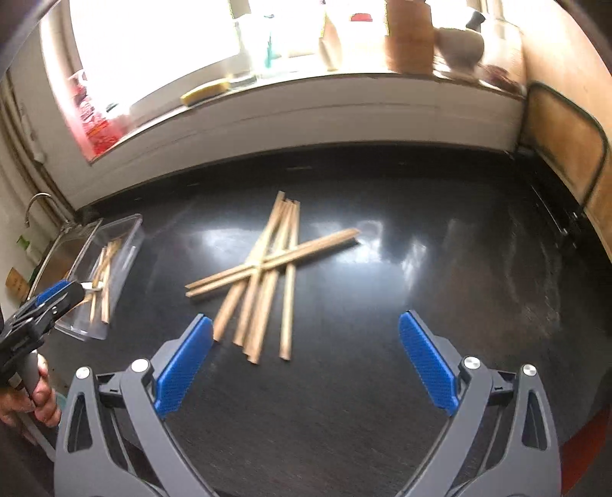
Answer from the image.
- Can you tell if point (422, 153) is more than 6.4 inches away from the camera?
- Yes
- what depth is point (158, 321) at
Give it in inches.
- 10.7 inches
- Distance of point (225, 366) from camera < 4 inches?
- No
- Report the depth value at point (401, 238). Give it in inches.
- 11.6 inches
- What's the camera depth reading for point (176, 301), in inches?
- 11.4 inches
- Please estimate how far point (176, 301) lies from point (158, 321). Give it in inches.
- 1.6 inches
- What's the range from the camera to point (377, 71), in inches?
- 11.5 inches
